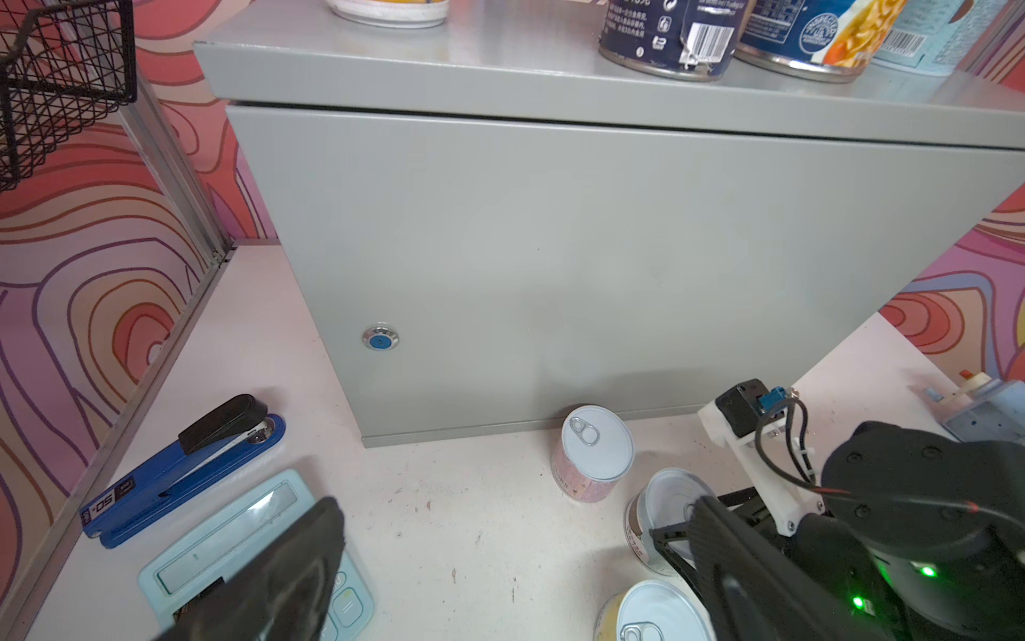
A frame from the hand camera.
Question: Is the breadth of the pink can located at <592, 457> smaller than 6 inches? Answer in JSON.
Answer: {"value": true}

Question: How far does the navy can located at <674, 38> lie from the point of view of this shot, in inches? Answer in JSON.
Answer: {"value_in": 6.8}

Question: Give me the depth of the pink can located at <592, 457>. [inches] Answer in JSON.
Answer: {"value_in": 13.9}

